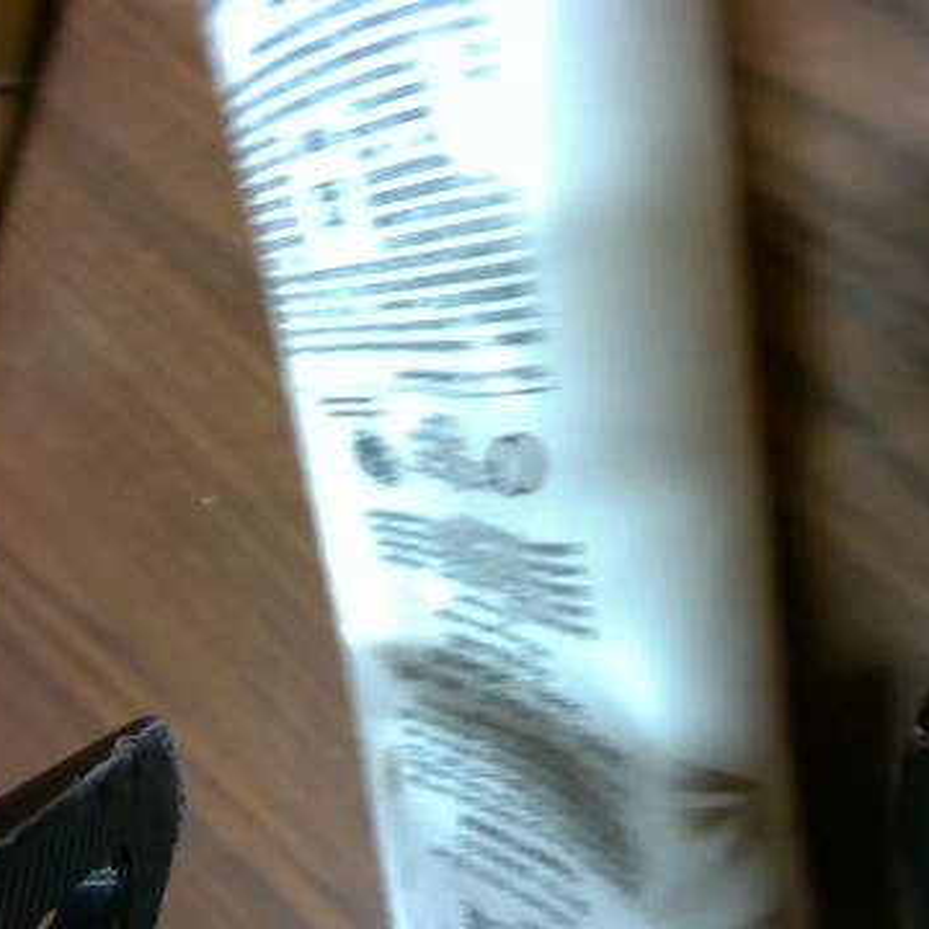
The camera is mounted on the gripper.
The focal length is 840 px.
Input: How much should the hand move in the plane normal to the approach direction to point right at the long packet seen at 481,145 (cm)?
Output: left 0.5 centimetres, then up 6.5 centimetres
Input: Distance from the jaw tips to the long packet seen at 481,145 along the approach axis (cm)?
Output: approx. 1.6 centimetres
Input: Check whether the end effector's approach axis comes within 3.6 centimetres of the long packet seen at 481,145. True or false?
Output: false
